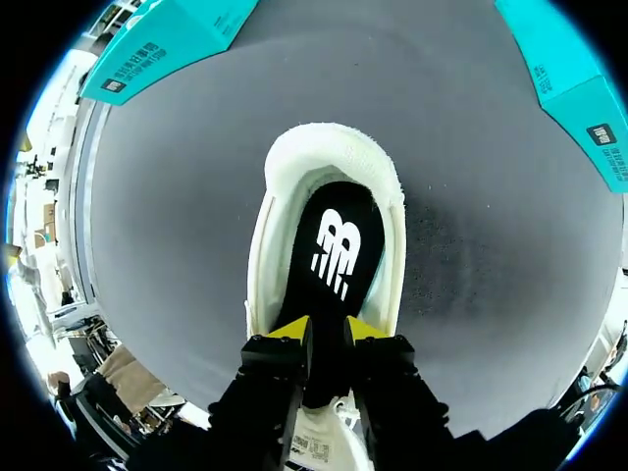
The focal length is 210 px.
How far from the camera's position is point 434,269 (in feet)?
0.55

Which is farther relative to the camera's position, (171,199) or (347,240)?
(171,199)

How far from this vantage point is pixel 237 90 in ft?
0.54

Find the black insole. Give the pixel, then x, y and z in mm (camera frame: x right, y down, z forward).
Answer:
(334,240), at (3, 0, 132)

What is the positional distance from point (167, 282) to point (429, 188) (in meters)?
0.33

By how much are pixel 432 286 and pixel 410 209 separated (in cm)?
7.3

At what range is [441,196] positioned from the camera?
6.19 inches

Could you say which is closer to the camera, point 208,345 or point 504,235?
point 504,235

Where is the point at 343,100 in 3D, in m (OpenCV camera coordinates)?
(0.013, -0.127, 0.154)

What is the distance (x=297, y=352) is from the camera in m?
0.07

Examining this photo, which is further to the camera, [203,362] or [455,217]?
[203,362]

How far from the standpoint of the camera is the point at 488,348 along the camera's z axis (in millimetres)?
172

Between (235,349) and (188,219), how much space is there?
0.17m

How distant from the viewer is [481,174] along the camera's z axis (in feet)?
0.48

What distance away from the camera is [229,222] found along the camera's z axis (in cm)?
18.7

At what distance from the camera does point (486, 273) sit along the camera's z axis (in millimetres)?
161

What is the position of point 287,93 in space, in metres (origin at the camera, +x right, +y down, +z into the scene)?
(-0.040, -0.143, 0.159)

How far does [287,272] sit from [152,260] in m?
0.24
